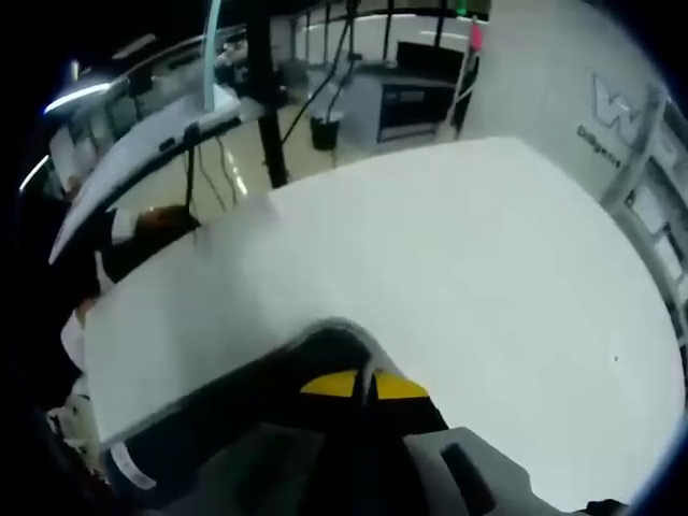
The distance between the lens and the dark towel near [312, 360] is 12.6 cm.
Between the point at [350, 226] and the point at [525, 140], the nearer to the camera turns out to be the point at [350, 226].
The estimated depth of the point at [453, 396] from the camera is 14.0 cm.
